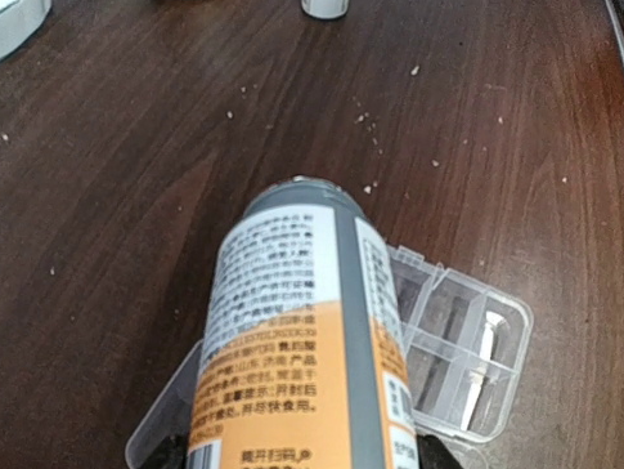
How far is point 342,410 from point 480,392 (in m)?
0.128

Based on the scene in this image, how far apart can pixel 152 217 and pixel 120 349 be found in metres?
0.068

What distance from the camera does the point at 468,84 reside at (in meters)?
0.266

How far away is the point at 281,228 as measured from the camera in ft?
0.354

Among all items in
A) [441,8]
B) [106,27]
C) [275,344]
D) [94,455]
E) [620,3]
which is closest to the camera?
[275,344]

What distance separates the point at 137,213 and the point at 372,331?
6.24 inches

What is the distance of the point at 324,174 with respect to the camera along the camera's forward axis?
0.224 meters

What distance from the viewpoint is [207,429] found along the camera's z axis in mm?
76

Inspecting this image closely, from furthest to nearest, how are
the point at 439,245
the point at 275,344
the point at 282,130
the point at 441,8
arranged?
the point at 441,8 → the point at 282,130 → the point at 439,245 → the point at 275,344

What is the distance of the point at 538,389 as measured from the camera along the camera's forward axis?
17.7cm

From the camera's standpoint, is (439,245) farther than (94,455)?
Yes

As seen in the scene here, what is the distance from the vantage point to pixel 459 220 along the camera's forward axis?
216 mm

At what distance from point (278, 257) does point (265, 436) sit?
1.70 inches

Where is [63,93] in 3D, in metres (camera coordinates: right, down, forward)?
(-0.165, -0.094, 0.246)

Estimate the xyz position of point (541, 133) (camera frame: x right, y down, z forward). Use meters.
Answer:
(0.149, -0.065, 0.251)

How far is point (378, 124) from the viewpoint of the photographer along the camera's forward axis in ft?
0.796

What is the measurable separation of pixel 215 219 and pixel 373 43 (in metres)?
0.169

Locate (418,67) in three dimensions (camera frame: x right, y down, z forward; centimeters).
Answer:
(7.2, -11.1, 26.9)

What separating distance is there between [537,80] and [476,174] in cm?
11.6

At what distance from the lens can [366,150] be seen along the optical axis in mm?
233

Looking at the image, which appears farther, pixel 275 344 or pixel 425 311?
pixel 425 311

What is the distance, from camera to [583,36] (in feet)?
1.036

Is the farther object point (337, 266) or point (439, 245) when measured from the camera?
point (439, 245)
